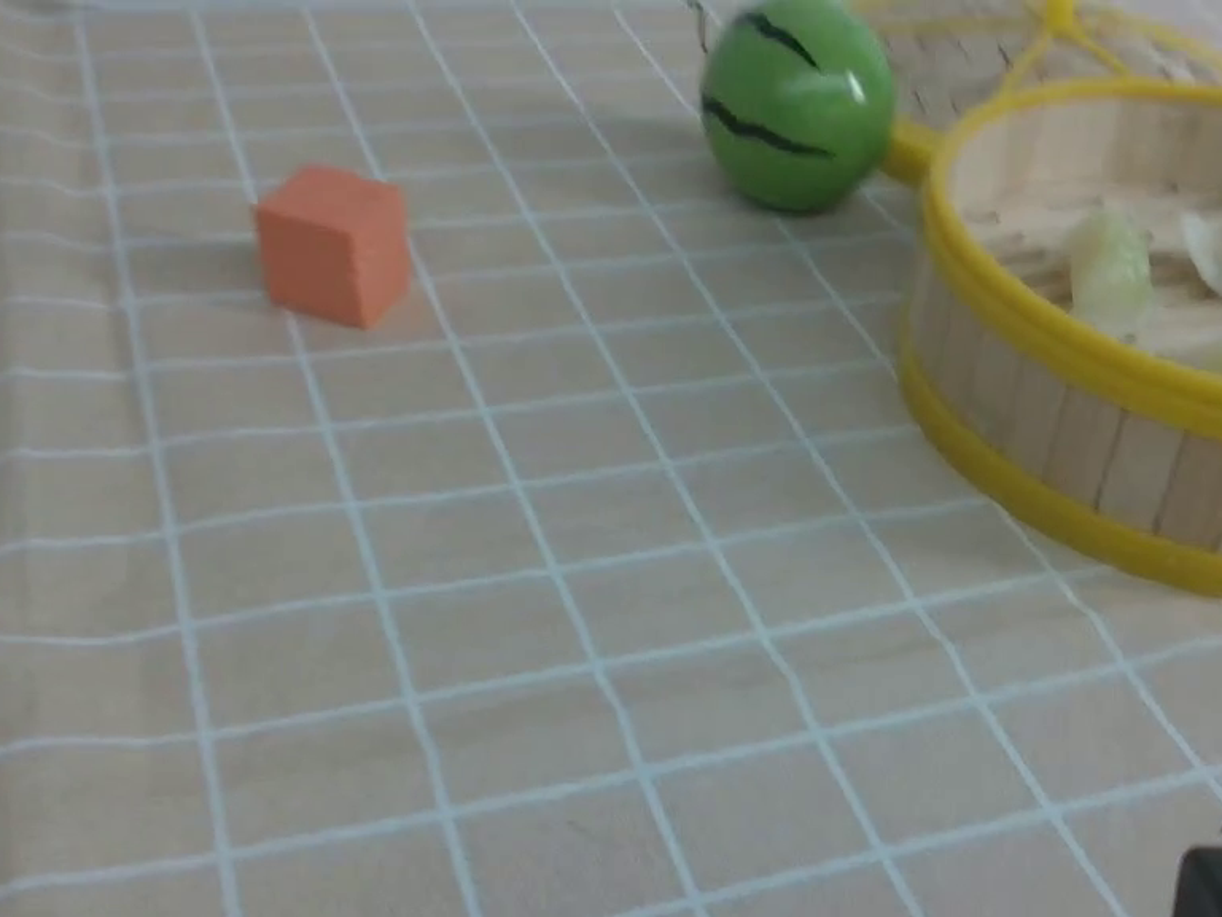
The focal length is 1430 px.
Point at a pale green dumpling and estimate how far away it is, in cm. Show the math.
Pixel: (1103, 244)
Edge pixels: (1071, 278), (1148, 270)
Size in the image = sqrt((1148 - 1071)**2 + (278 - 270)**2) = 77 px
Real size ~ 2.5 cm
Distance = focal length * real size / size in the image = 1430 * 2.5 / 77 = 46.4 cm
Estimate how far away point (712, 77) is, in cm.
54.8
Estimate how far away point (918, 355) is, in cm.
47.6
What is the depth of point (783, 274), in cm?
54.3
